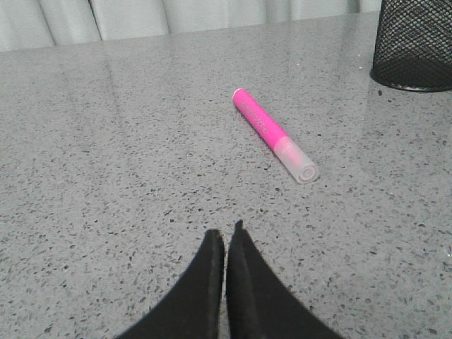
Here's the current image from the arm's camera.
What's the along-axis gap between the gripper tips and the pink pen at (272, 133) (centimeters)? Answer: For the fingertips to be even with the pink pen at (272, 133), the arm must advance 13.9 cm.
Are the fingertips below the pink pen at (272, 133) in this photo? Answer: Yes.
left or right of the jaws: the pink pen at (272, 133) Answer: Relative to my fingers, the pink pen at (272, 133) is on my right.
